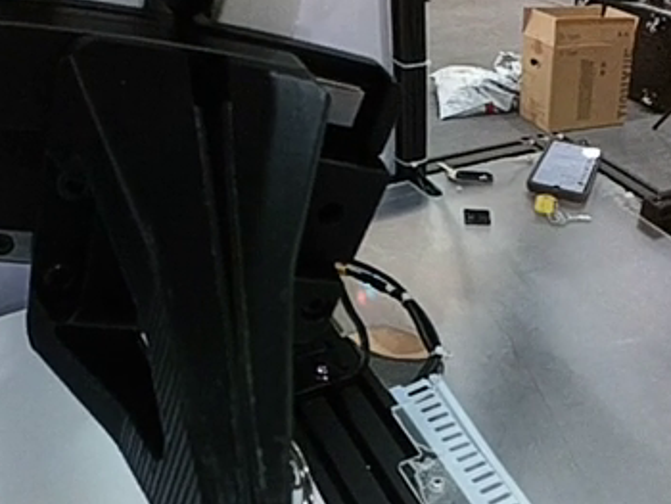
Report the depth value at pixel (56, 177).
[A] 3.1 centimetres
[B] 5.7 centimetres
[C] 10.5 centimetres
C
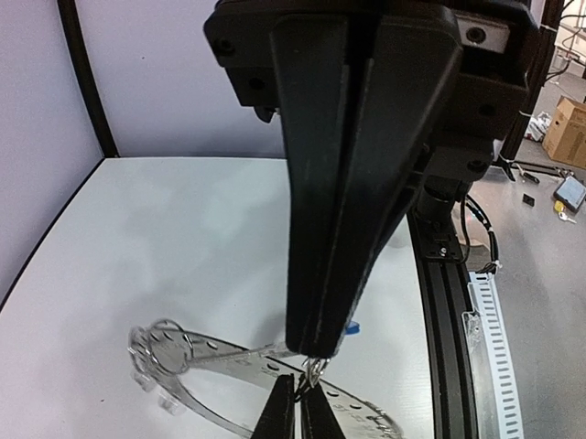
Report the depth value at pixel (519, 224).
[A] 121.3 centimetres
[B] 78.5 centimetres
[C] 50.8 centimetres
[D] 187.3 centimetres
C
